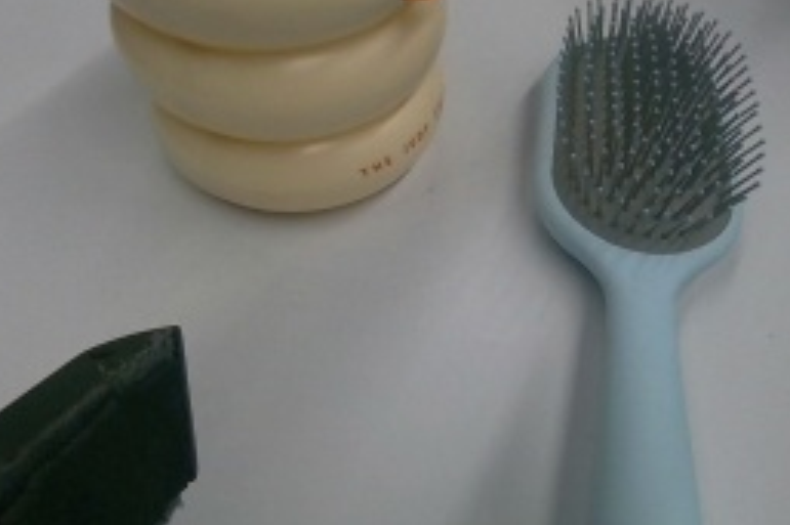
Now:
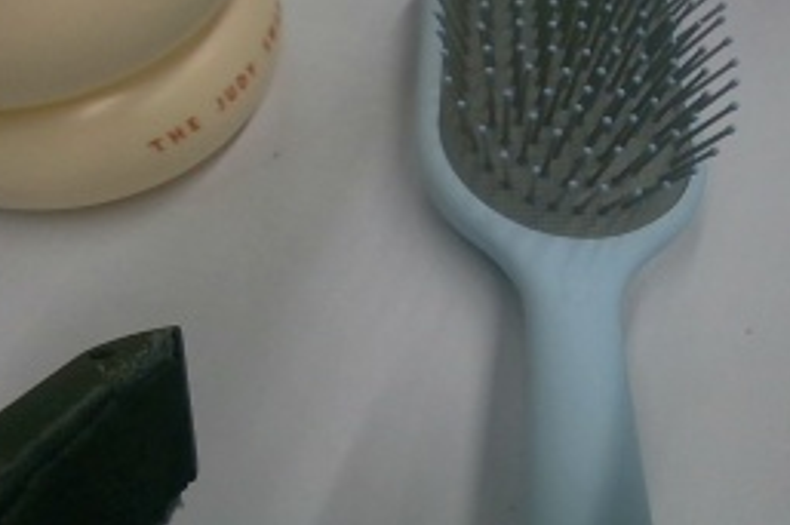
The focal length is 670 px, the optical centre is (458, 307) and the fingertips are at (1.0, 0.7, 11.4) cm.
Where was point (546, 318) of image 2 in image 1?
[621, 311]
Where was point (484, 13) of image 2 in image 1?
[589, 100]
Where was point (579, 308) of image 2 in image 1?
[645, 306]
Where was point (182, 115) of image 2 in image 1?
[381, 153]
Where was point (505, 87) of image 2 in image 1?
[602, 148]
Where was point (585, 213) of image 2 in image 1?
[652, 236]
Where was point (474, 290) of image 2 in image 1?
[568, 290]
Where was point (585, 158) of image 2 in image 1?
[654, 198]
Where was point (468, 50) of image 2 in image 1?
[575, 124]
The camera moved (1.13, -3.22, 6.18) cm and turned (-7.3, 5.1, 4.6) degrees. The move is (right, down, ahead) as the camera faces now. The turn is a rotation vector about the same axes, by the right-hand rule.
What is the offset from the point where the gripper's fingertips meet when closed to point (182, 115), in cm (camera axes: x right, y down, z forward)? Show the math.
Match in image 1: (381, 153)
Lens distortion: small
Without the rotation = (381, 153) rotated by (7.3, -5.1, -4.6) degrees = (299, 66)
Disparity in x = 299 − 182 = 117 px
Pixels from centre = 299 − 458 = -159 px
Depth = (focal length × move right − pixels from centre × move ahead) ÷ disparity = (670 × 1.13 − (-159) × 6.18) ÷ 117 = (757.1 − (-982.62)) ÷ 117 = 1739.72 ÷ 117 = 14.9 cm
Right of the camera = (x − centre x) × depth ÷ focal length = (182 − 458) × 14.9 ÷ 670 = -6.1 cm
Down from the camera = (y − centre y) × depth ÷ focal length = (115 − 307) × 14.9 ÷ 670 = -4.3 cm
From the fingertips = (right, down, depth) − fingertips = (-6.1, -4.3, 14.9) − (1.0, 0.7, 11.4) = (-7.1, -5.0, 3.5) cm
Is that point where the fingertips would close? no
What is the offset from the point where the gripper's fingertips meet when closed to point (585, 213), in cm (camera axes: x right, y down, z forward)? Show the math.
Match in image 1: (652, 236)
Lens distortion: small
Without the rotation = (652, 236) rotated by (7.3, -5.1, -4.6) degrees = (583, 137)
Disparity in y = 137 − 213 = -76 px
Pixels from centre = 137 − 307 = -170 px
Depth = (focal length × move down − pixels from centre × move ahead) ÷ disparity = (670 × (-3.22) − (-170) × 6.18) ÷ (-76) = (-2157.4 − (-1050.6)) ÷ (-76) = -1106.8 ÷ (-76) = 14.6 cm
Right of the camera = (x − centre x) × depth ÷ focal length = (585 − 458) × 14.6 ÷ 670 = 2.8 cm
Down from the camera = (y − centre y) × depth ÷ focal length = (213 − 307) × 14.6 ÷ 670 = -2.0 cm
From the fingertips = (right, down, depth) − fingertips = (2.8, -2.0, 14.6) − (1.0, 0.7, 11.4) = (1.8, -2.7, 3.2) cm
Is that point where the fingertips would close? no
